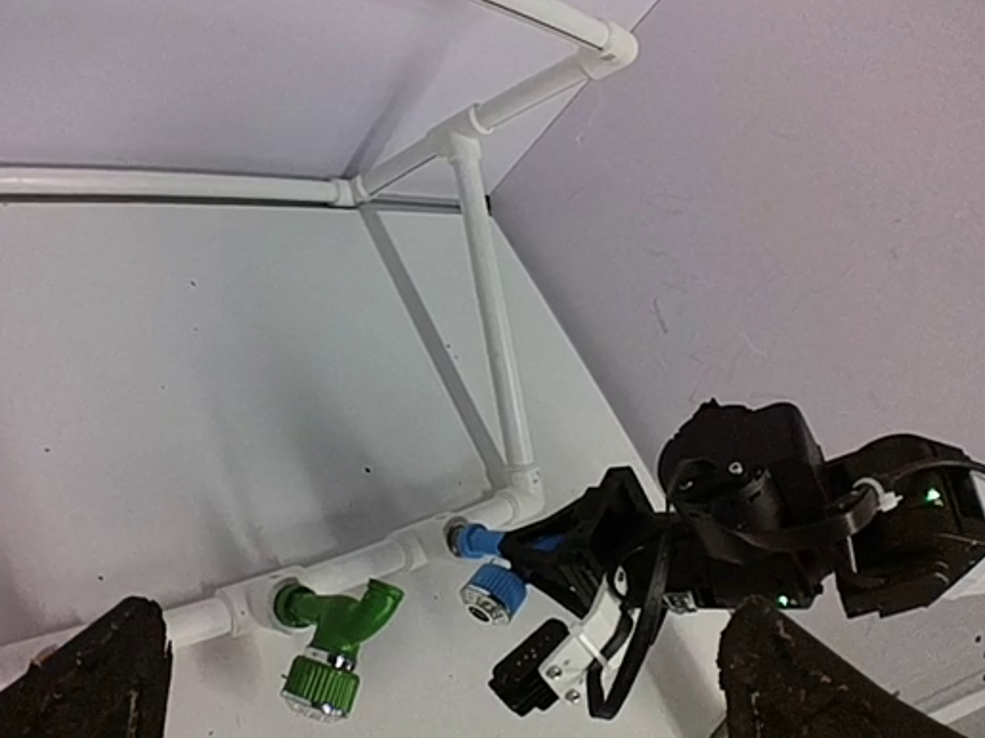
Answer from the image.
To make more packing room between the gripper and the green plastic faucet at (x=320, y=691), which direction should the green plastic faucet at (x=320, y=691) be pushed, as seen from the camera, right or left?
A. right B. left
B
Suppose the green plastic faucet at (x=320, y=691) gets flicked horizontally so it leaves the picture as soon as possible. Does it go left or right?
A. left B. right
A
